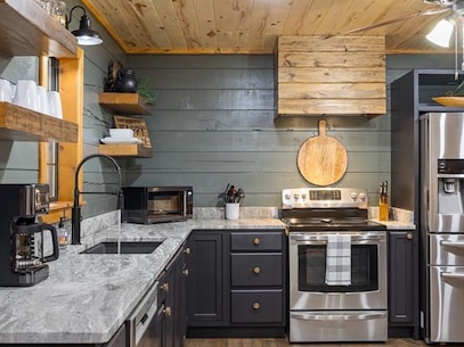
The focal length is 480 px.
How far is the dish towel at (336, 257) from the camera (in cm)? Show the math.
Edge pixels: (338, 234), (338, 286)
True size ~ 38.7 cm
Size in the image = 286 - 234 = 52 px
Distance from the camera = focal length * true size / size in the image = 480 * 38.7 / 52 = 357.2 cm
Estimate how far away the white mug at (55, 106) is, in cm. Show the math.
Edge pixels: (54, 91), (56, 117)
True size ~ 10.8 cm
Size in the image = sqrt((56 - 54)**2 + (117 - 91)**2) = 26 px
Distance from the camera = focal length * true size / size in the image = 480 * 10.8 / 26 = 199.4 cm
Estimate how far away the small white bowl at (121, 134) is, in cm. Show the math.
Edge pixels: (109, 133), (134, 133)
True size ~ 17.9 cm
Size in the image = 134 - 109 = 25 px
Distance from the camera = focal length * true size / size in the image = 480 * 17.9 / 25 = 343.7 cm
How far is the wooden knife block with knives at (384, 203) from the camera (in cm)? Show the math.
Edge pixels: (384, 181), (384, 221)
True size ~ 35.0 cm
Size in the image = 221 - 181 = 40 px
Distance from the camera = focal length * true size / size in the image = 480 * 35.0 / 40 = 420.0 cm
